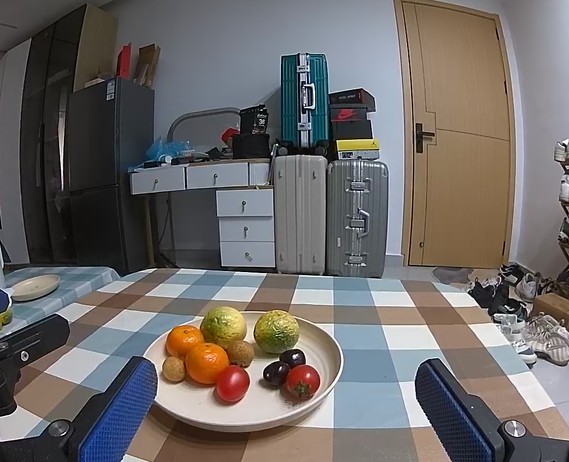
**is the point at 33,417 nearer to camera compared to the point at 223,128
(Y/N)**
Y

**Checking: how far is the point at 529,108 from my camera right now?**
231.6 cm

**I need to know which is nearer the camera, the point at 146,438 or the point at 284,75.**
The point at 146,438

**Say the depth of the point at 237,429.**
20.5 cm

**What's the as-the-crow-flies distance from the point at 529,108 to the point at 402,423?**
353.3 cm

